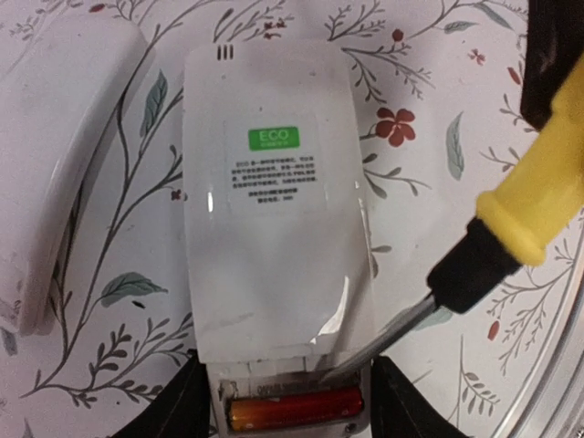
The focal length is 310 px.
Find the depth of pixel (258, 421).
About 0.081 m
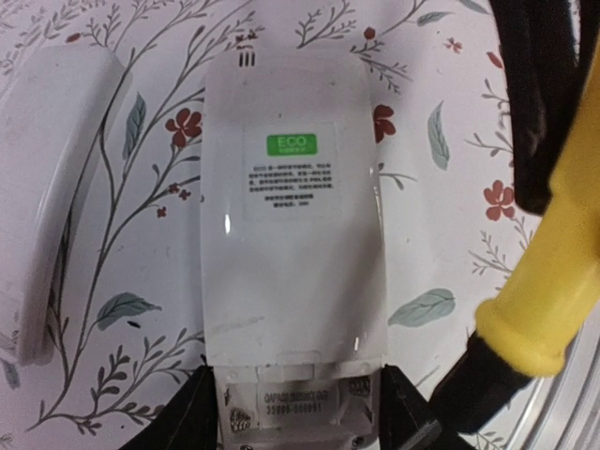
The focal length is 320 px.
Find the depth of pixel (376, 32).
About 0.128 m
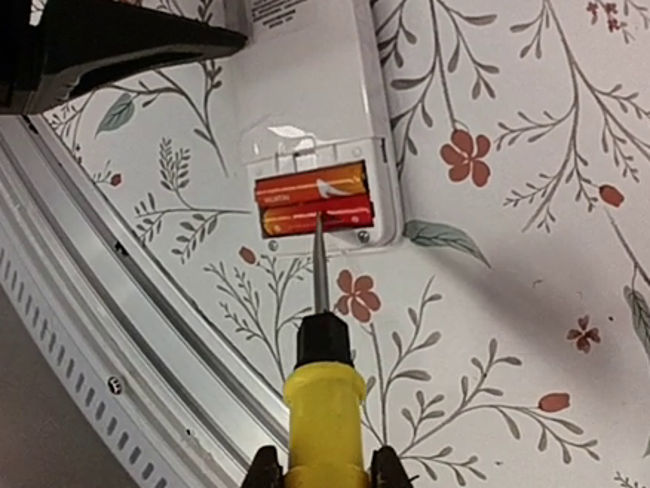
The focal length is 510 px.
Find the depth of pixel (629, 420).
About 0.142 m
